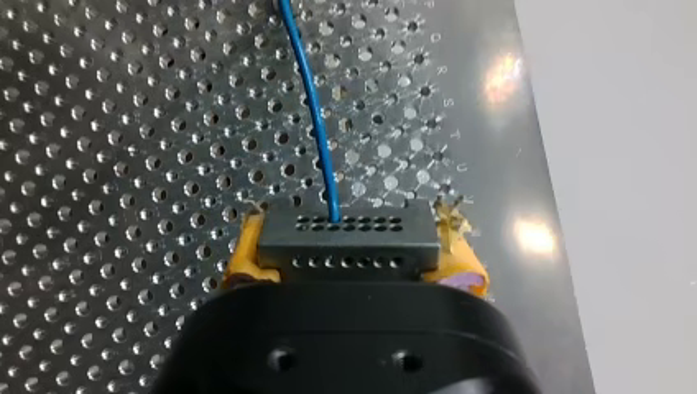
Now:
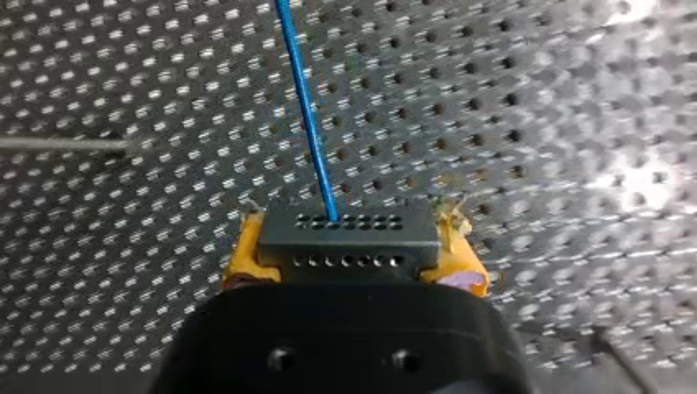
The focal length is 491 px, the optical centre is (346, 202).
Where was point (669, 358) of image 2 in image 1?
out of view
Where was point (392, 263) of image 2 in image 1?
moved
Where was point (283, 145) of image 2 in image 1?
[60, 298]
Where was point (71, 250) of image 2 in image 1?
out of view
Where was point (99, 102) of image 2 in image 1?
out of view
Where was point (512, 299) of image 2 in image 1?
out of view
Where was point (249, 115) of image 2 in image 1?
[25, 272]
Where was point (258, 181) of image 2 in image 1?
[38, 336]
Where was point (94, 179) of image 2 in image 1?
out of view
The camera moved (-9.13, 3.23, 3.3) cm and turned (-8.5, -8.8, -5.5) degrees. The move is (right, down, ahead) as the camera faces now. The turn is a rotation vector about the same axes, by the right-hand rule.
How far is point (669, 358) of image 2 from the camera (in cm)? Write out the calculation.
Same point in image 1: out of view, so can't triangulate
Estimated depth ~ 26.9 cm
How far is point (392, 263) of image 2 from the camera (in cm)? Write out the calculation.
Same point in image 1: it moved, so can't triangulate
Estimated depth ~ 11.7 cm
